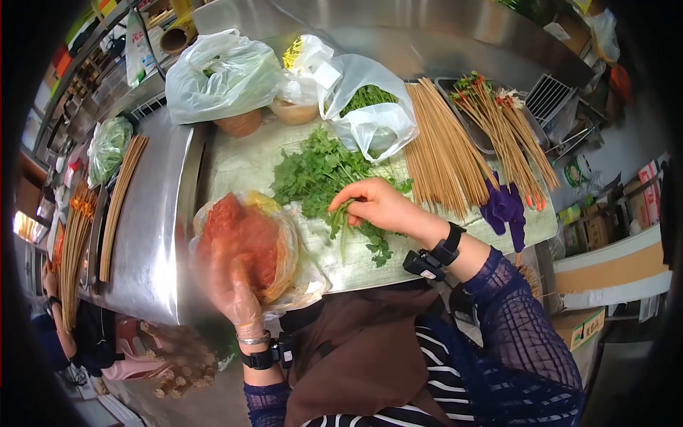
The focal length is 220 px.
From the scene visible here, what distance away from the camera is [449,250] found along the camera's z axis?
27.5cm

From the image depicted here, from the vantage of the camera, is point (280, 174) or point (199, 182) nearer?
point (280, 174)

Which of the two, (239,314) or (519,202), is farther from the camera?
(519,202)

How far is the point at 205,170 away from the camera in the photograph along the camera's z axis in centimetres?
47.0

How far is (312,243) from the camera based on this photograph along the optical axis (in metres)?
0.405

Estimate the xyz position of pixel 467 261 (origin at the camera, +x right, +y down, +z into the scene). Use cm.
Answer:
(17.2, 6.4, 26.9)

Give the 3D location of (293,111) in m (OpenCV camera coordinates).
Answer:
(-0.121, -0.244, 0.456)

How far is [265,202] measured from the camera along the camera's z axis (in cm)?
36.7

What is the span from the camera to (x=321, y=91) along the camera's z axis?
1.305 feet

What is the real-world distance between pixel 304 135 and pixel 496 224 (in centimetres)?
50.1

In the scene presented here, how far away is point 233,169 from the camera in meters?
0.470

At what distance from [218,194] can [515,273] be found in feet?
2.010

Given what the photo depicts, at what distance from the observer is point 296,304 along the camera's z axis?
341mm

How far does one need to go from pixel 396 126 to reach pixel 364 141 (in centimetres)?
7.5

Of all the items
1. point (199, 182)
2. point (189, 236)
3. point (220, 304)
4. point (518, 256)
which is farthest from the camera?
point (199, 182)

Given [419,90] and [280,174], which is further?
[419,90]

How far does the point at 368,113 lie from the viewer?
0.399 m

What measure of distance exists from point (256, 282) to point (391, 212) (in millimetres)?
250

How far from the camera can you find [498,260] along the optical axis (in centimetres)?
25.7

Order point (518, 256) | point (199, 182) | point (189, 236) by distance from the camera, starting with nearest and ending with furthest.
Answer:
point (189, 236) < point (518, 256) < point (199, 182)

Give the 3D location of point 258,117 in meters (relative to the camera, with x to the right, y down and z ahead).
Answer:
(-0.221, -0.249, 0.477)

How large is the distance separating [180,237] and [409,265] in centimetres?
40.9

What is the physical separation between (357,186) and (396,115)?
196 millimetres
